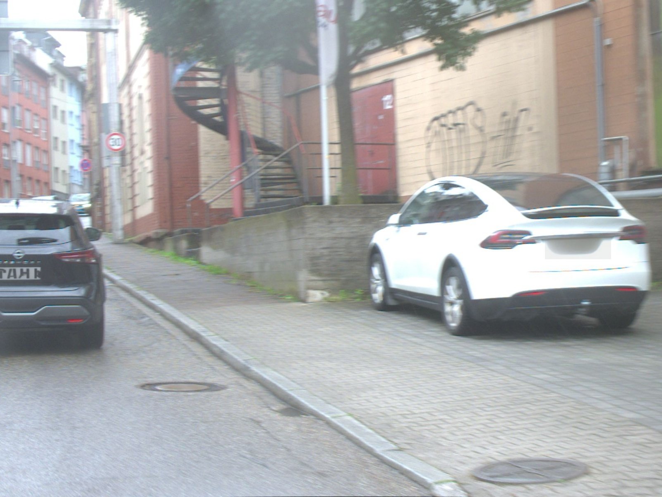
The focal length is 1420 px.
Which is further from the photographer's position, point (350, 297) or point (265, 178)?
point (265, 178)

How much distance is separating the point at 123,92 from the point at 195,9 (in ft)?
107

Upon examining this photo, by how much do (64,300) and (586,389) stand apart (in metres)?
5.41

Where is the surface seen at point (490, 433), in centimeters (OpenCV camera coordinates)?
(111, 128, 989)

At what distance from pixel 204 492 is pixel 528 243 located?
6391 millimetres

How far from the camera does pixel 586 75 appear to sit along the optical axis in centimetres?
2502

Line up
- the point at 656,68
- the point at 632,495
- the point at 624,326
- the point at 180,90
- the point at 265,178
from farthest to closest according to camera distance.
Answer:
the point at 180,90 → the point at 265,178 → the point at 656,68 → the point at 624,326 → the point at 632,495

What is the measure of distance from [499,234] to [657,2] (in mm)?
10608

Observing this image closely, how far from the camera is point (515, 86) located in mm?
27112

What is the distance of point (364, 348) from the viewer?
1493 centimetres

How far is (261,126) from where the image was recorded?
3689 centimetres

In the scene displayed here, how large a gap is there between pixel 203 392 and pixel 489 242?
3413 mm

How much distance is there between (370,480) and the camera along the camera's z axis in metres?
8.72

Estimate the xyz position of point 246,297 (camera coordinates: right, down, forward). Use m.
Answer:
(-1.31, 0.76, 22.00)

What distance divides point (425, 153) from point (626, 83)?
24.0 feet

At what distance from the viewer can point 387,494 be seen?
27.1 feet

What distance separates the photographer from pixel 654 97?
2337 centimetres

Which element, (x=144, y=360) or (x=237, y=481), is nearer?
(x=237, y=481)

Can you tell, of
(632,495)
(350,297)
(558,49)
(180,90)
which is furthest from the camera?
(180,90)

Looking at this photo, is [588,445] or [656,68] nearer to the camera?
[588,445]

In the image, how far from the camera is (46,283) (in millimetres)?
14030

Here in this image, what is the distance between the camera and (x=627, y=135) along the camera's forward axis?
2392cm

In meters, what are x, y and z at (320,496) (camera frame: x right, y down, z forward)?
(-0.06, 1.43, 8.24)
